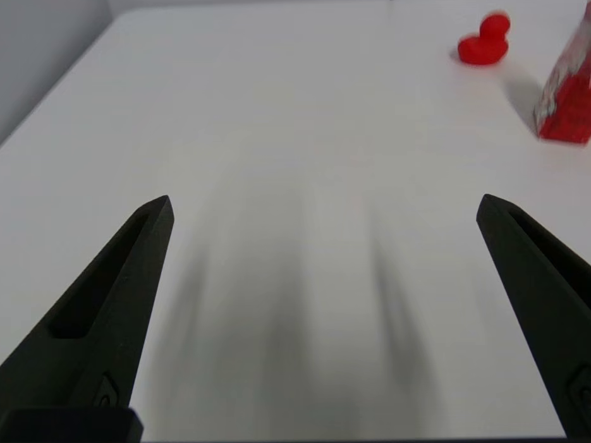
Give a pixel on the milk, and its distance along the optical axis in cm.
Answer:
(585, 72), 26.6 cm

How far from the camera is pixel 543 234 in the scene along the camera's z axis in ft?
0.323

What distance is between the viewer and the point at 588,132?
0.958 feet

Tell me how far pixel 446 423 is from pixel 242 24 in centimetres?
49.2

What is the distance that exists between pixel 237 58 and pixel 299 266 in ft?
0.968

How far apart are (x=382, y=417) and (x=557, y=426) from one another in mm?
72

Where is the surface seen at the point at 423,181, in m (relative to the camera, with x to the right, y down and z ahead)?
(0.088, -0.027, 0.281)

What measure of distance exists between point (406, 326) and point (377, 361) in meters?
0.025

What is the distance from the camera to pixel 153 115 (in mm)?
362

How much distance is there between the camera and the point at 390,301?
21.3cm

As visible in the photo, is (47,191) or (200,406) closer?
(200,406)

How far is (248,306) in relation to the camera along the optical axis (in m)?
0.216

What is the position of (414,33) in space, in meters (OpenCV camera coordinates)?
(0.137, -0.216, 0.467)

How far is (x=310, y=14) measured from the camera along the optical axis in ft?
1.725

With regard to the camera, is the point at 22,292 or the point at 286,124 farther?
the point at 286,124

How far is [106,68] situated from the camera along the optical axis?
438 millimetres

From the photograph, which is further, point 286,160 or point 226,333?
point 286,160

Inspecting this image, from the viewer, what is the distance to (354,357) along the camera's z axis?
192mm
